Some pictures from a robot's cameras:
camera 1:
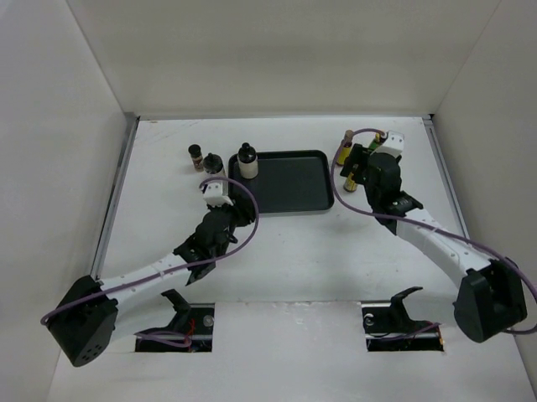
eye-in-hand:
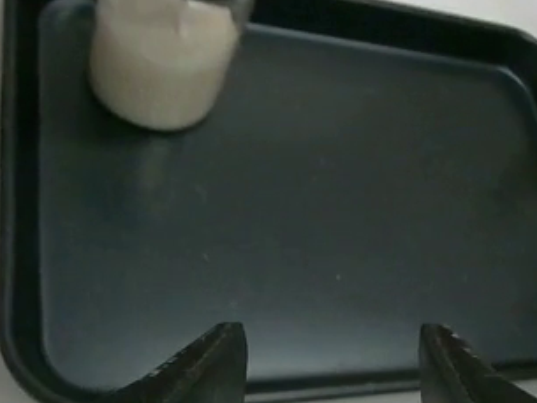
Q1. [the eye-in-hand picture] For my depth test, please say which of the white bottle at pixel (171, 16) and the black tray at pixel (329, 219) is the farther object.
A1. the black tray

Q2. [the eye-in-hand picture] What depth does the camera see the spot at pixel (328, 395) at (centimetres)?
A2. 28.4 cm

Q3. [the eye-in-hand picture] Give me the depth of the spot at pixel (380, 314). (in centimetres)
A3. 33.6 cm

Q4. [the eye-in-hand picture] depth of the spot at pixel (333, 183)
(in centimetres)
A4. 37.0 cm

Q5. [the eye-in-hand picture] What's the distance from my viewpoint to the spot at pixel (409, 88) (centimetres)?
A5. 42.7 cm

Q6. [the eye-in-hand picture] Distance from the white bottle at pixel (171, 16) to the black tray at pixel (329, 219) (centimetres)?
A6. 12.9 cm

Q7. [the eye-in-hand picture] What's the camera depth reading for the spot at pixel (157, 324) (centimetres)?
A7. 29.8 cm

